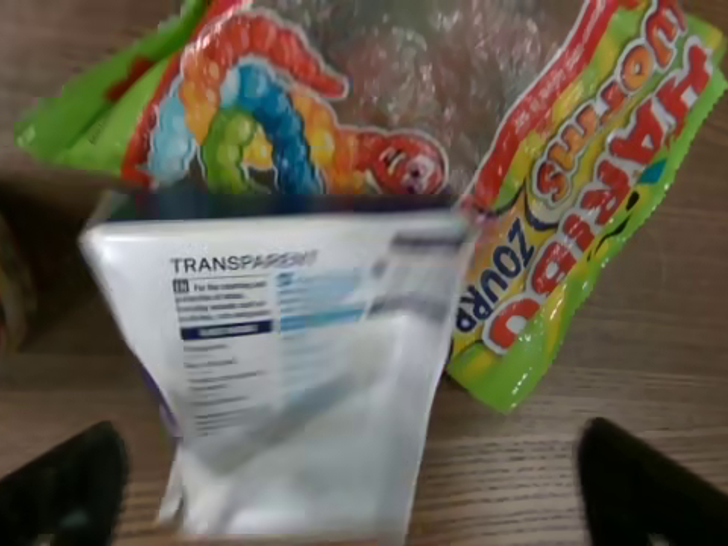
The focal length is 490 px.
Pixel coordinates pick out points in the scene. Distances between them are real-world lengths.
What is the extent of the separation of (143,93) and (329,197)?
0.148 feet

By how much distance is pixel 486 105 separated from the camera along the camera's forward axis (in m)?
0.117

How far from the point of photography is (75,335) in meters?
0.148

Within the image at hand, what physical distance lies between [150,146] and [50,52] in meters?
0.055

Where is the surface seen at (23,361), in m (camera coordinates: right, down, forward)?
(-0.104, 0.027, 0.146)

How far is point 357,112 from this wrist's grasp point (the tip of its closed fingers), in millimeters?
71

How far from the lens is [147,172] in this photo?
0.358 feet

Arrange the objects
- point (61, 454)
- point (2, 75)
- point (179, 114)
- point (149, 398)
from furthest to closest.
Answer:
1. point (149, 398)
2. point (2, 75)
3. point (179, 114)
4. point (61, 454)

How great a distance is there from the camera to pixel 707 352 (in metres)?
0.203

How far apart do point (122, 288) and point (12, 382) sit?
0.308 feet

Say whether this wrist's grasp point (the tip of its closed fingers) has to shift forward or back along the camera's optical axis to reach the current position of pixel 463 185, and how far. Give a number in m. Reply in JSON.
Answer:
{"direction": "forward", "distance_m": 0.026}

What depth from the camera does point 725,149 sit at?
0.184m

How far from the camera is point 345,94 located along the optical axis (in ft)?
0.352

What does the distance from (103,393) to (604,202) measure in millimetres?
164

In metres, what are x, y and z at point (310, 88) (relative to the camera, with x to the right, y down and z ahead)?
(-0.012, -0.040, 0.106)

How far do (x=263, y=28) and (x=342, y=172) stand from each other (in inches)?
1.33

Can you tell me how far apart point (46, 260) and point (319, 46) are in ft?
0.333

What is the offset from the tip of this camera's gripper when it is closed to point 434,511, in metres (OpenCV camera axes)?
(0.031, 0.059, 0.097)

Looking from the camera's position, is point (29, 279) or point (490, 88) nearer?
point (490, 88)

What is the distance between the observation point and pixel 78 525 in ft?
0.257

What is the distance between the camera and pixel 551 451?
197 millimetres

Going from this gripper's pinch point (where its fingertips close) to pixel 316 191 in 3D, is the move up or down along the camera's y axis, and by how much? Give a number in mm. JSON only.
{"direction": "up", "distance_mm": 53}

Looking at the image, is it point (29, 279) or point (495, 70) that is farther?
point (29, 279)

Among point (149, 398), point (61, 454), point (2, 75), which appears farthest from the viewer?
point (149, 398)

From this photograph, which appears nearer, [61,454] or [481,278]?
[61,454]

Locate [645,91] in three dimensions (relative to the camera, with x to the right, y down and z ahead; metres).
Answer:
(0.076, -0.049, 0.134)

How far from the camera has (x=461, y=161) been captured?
120mm
